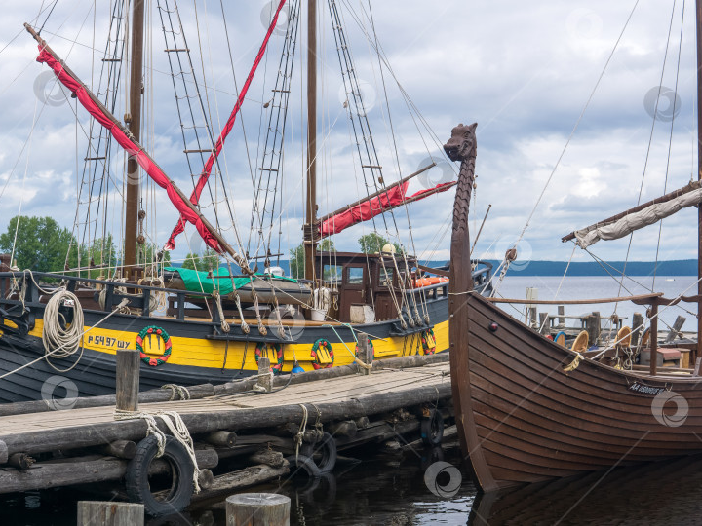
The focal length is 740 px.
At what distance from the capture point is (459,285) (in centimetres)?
920

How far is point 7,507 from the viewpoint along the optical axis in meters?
8.96

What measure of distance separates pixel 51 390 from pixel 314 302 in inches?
248

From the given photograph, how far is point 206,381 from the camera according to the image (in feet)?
43.4

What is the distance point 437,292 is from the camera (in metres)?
21.5

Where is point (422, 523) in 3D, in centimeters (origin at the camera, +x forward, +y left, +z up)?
(891, -86, -313)

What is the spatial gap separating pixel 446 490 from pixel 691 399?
419cm

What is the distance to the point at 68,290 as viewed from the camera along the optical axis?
11.9m

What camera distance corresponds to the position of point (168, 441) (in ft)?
26.7

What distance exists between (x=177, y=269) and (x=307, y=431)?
16.7ft

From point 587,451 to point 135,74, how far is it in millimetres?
11423

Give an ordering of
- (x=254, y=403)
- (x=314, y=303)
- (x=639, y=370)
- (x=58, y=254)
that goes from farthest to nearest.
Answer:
(x=58, y=254)
(x=314, y=303)
(x=639, y=370)
(x=254, y=403)

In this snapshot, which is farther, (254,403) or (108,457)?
(254,403)

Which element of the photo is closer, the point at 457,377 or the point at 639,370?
the point at 457,377

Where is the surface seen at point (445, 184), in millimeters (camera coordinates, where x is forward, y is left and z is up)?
(20626, -2616, 2182)

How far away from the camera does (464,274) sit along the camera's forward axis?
365 inches

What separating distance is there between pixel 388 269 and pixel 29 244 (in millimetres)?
49146

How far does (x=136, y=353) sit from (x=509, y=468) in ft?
16.9

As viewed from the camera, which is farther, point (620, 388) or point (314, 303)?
point (314, 303)

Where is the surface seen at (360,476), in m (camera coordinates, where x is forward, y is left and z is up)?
(11.06, -0.14, -3.20)

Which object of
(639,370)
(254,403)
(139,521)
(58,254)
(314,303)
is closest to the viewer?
(139,521)

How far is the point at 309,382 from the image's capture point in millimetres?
13047

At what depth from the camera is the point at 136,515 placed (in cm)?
485
